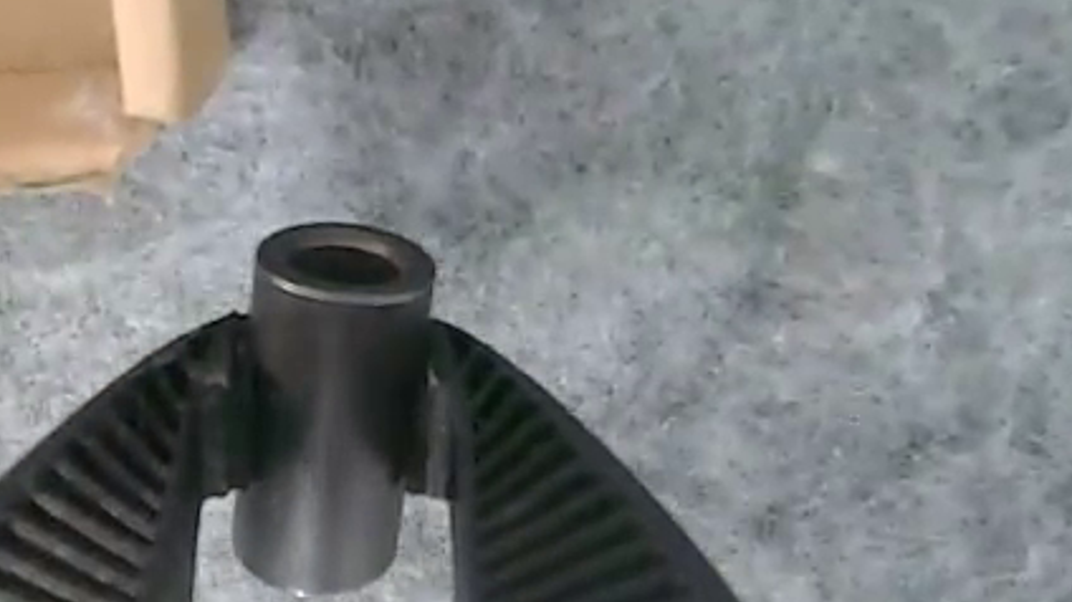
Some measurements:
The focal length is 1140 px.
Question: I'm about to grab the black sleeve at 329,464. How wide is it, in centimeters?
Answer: 1.8 cm

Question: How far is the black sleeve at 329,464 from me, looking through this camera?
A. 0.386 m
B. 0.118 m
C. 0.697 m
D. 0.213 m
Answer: B

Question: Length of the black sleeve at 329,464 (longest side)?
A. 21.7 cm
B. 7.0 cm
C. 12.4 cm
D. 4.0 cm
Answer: D

